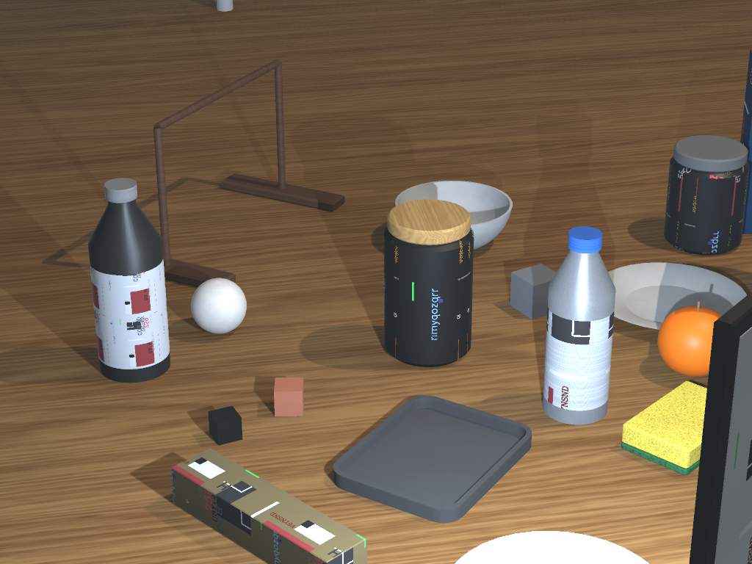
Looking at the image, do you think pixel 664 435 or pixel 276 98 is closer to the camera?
pixel 664 435

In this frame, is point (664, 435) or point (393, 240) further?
point (393, 240)

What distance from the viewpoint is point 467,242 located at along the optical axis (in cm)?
149.0

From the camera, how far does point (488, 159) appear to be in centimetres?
203.4

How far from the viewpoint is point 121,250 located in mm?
1449

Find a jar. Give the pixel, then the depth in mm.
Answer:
(706, 194), 1728 mm

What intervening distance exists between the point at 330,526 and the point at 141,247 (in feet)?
1.215

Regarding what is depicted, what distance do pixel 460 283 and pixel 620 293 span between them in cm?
24.3

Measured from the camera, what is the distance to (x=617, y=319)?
162.5 cm

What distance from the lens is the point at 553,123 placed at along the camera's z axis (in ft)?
7.071

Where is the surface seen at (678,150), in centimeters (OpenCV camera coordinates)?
(33.9, -14.7, 174.2)

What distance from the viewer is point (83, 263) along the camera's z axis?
5.751 feet

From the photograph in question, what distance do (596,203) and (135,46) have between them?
91.9 centimetres

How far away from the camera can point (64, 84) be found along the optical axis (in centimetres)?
231.4

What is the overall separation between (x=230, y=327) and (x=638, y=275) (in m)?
0.452

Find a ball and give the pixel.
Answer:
(218,305)

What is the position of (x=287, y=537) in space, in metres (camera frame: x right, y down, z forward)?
(-0.069, 0.199, 1.213)

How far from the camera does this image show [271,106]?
7.301 feet

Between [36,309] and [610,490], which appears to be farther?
[36,309]
